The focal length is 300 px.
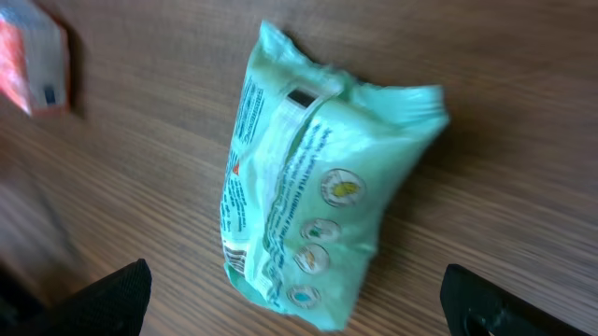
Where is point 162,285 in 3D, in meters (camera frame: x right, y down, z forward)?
(-0.096, 0.085, 0.216)

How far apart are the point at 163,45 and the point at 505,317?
171 millimetres

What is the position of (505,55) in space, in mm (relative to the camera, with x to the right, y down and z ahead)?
(65, -35, 93)

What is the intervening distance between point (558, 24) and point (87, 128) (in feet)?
0.807

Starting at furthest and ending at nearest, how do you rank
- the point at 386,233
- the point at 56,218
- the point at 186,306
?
the point at 56,218, the point at 186,306, the point at 386,233

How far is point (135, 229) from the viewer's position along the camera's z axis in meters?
0.210

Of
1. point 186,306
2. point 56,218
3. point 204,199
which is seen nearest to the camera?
point 204,199

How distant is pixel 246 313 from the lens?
0.183 meters

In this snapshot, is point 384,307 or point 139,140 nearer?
point 384,307

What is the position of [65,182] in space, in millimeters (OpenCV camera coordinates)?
(-181, 12, 236)

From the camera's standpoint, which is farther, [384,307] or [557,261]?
[384,307]

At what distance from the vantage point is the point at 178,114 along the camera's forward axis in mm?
161

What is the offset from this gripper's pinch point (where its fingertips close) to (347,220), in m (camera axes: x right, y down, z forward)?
(0.017, -0.017, 0.003)

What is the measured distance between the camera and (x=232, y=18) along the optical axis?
5.18 inches

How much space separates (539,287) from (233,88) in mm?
145

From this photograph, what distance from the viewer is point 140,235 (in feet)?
0.689

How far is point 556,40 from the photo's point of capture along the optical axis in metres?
0.087

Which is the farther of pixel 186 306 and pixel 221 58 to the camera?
pixel 186 306

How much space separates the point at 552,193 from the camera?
98 millimetres

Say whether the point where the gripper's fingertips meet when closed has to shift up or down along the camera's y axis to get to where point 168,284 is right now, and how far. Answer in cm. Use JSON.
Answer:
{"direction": "down", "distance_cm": 4.8}

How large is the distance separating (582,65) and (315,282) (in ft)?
0.353

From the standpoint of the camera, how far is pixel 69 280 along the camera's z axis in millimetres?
285

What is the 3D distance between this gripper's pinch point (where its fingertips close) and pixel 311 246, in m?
0.014

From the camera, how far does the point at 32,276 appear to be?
325mm

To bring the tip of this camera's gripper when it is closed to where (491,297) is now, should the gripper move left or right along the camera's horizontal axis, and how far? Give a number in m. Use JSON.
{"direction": "right", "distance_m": 0.047}

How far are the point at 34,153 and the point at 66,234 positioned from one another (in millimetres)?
73

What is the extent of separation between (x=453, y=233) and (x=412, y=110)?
2.21 inches
